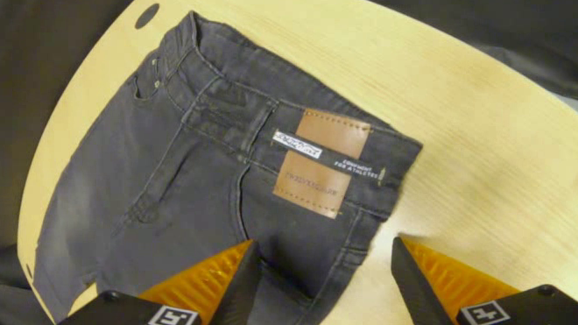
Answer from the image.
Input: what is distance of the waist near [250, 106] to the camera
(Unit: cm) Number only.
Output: 19.4
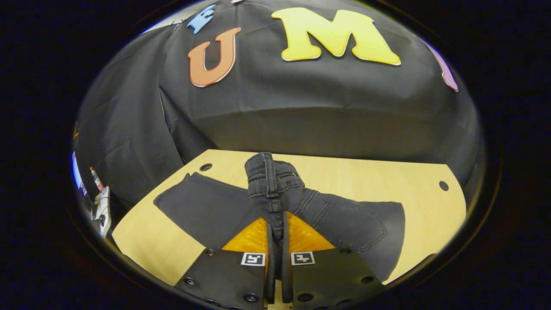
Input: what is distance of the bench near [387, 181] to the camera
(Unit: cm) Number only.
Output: 28.4
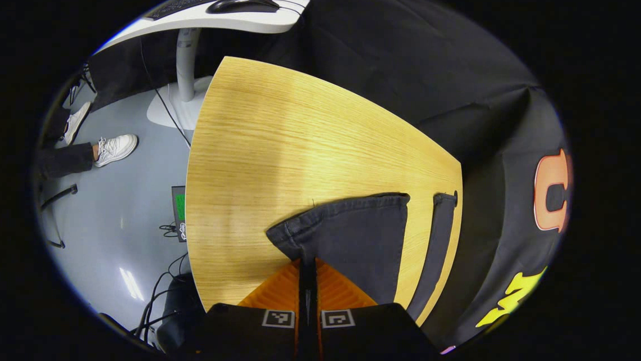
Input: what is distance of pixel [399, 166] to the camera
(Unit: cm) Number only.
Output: 22.9
